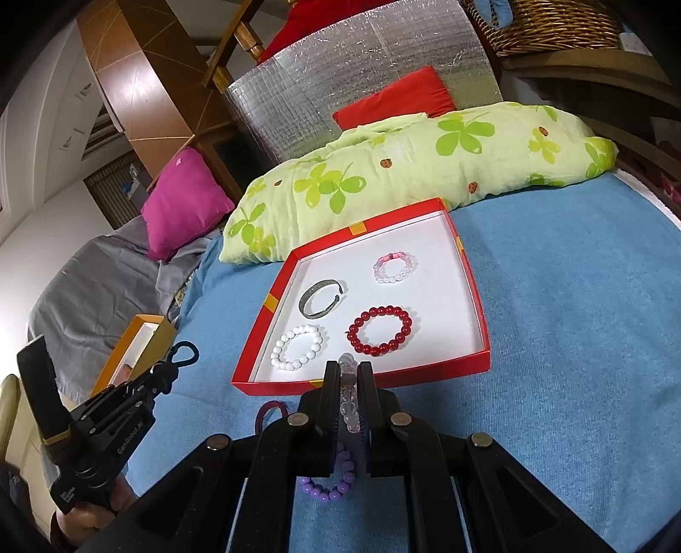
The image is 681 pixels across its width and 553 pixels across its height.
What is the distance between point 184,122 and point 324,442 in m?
1.15

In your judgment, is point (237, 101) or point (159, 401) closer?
point (159, 401)

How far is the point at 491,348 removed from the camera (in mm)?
194

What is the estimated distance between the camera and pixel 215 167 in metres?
0.83

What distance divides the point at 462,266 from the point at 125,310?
2.986 feet

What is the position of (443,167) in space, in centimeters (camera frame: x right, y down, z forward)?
(14.4, -19.4, 32.9)

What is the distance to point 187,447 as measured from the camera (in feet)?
0.87

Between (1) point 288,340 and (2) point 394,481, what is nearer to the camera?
(2) point 394,481

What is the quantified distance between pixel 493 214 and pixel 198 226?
2.843 ft

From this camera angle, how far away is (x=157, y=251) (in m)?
0.75

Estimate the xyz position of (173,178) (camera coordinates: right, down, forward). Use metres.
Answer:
(-0.639, -0.452, 0.741)

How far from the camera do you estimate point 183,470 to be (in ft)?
0.15

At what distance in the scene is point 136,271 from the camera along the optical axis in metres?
0.70

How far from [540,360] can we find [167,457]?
0.47 m

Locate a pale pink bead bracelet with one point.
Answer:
(347, 393)

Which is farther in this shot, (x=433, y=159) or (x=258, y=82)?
(x=258, y=82)

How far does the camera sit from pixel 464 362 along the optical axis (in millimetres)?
174

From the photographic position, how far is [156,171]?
866mm
